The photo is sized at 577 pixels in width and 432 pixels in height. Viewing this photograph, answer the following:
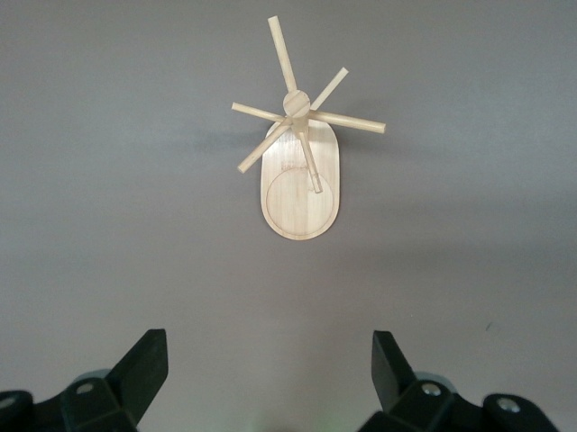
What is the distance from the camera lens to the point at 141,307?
66.2 centimetres

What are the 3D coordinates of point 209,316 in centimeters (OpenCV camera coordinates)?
(-15.5, 18.3, 66.0)

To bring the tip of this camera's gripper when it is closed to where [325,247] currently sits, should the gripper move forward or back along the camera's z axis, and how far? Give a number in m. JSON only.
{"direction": "forward", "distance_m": 0.467}

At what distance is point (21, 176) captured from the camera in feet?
2.068

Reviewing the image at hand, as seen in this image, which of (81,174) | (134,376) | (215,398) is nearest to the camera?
(134,376)

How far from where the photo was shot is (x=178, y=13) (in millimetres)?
579

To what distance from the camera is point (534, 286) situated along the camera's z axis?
62.8cm

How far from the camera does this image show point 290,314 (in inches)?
25.72

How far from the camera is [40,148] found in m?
0.621

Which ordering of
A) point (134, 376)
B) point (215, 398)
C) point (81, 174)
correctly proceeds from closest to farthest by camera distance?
point (134, 376)
point (81, 174)
point (215, 398)

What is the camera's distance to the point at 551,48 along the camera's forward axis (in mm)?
566

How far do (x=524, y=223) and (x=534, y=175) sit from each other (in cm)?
8.4

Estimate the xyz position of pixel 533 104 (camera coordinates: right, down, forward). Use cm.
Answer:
(40.5, -19.3, 58.0)

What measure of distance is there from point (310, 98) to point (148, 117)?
284 millimetres

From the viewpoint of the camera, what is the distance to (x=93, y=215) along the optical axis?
2.090 feet

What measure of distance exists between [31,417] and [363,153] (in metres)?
0.569

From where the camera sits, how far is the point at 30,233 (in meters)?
0.646

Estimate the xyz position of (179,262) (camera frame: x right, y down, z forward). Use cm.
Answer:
(-20.6, 7.9, 64.5)

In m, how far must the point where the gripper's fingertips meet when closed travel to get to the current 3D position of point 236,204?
0.478

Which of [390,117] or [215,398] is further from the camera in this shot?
[215,398]

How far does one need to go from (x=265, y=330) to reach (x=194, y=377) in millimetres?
174

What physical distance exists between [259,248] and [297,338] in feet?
0.616

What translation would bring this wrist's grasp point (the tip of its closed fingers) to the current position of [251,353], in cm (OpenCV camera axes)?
(-6.5, 19.4, 50.4)

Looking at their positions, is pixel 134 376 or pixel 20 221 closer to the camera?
pixel 134 376

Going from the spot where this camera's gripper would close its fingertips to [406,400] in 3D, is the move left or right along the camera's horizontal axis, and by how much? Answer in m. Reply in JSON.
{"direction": "right", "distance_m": 0.044}

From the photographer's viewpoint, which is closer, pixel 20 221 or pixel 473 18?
pixel 473 18

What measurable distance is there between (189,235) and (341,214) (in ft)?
0.907
